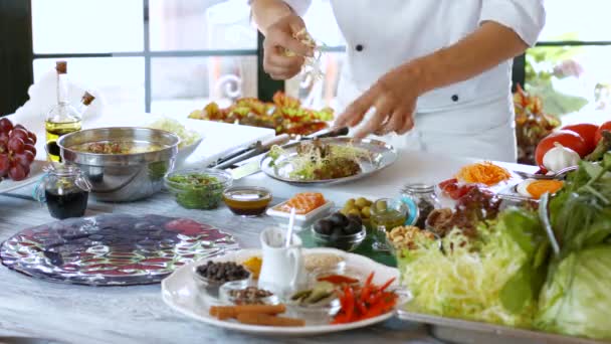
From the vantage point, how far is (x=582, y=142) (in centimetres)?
246

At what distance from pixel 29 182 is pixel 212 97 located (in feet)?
7.82

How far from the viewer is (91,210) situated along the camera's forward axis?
2.08m

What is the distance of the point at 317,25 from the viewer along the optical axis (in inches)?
177

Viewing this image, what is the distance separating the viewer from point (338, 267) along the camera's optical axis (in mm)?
1599

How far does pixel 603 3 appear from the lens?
181 inches

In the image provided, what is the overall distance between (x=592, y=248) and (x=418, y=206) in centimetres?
62

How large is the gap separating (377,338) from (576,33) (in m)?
3.54

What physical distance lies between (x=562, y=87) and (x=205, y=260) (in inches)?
134

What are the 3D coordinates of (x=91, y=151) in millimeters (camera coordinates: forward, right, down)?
(2143, -518, -50)

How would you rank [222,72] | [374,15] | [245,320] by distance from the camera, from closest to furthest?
1. [245,320]
2. [374,15]
3. [222,72]

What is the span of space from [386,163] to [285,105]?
1.66 meters

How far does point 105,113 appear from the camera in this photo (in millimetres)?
2953

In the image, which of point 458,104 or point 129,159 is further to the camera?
point 458,104

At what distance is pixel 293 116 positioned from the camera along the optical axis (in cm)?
385

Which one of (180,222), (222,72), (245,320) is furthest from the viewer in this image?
(222,72)

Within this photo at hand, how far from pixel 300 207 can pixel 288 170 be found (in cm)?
38

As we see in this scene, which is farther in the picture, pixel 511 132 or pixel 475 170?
pixel 511 132

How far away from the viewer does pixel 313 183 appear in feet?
7.25

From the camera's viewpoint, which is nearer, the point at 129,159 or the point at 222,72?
the point at 129,159

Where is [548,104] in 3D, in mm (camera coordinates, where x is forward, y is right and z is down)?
(4617, 1269, -355)

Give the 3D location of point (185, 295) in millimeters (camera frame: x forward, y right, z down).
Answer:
(1510, -205, 210)

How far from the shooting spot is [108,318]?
1.48 metres
